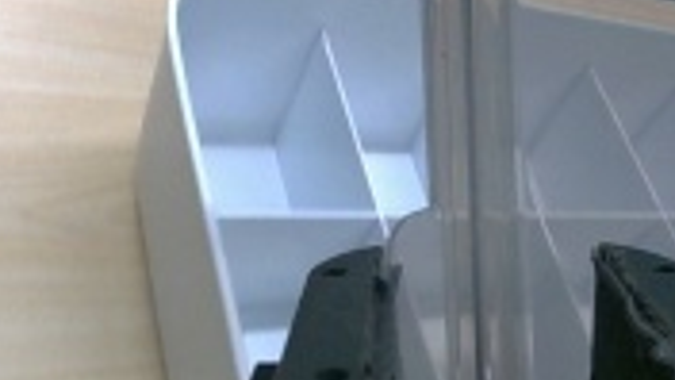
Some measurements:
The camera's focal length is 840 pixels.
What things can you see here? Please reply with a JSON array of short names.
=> ["white divided box", "clear plastic lid", "black gripper fingers", "wooden surface"]
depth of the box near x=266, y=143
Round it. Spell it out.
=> Thirty-two centimetres.
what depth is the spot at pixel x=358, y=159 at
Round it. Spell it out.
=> Twenty-six centimetres.
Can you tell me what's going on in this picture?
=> Two dark gripper fingers are positioned at a clear plastic lid or panel over a white compartmented box on a light wooden surface.
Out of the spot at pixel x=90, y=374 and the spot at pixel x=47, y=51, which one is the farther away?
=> The spot at pixel x=47, y=51.
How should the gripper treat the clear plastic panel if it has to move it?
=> Grip the edge lightly, move slowly
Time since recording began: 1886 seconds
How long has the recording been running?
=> The recording has been running for 1886 seconds.
